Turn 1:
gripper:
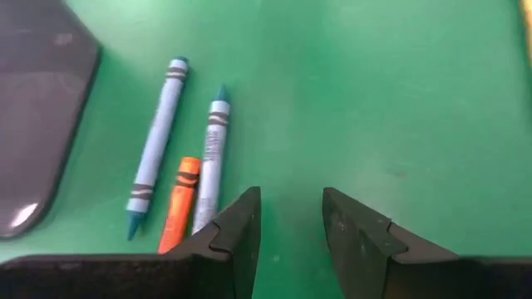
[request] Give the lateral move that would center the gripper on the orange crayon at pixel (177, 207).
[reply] Left: 4.9 centimetres.
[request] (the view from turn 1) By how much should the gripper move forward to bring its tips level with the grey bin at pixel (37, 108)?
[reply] Approx. 2.3 centimetres.
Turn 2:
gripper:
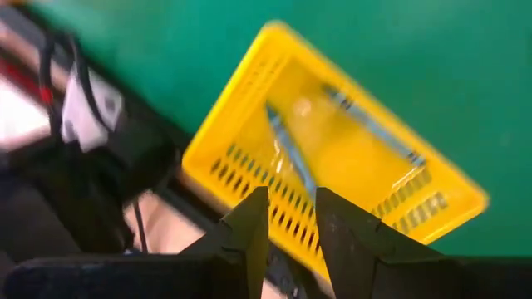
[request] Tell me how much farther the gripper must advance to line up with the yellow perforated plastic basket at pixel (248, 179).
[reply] Approx. 9.7 centimetres.
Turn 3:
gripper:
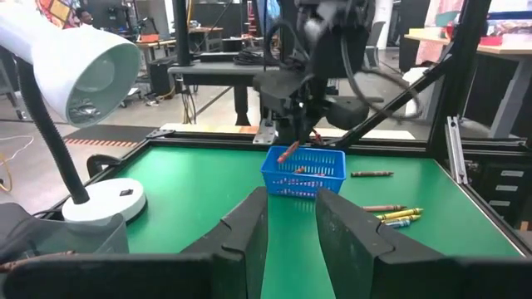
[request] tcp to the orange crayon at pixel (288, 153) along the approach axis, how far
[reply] Approx. 41.1 centimetres.
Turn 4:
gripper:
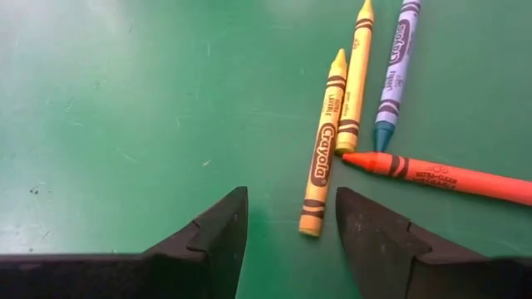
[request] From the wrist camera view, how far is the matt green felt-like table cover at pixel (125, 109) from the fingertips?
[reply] Approx. 10.8 centimetres.
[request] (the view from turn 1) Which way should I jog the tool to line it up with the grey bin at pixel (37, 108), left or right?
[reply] Left.
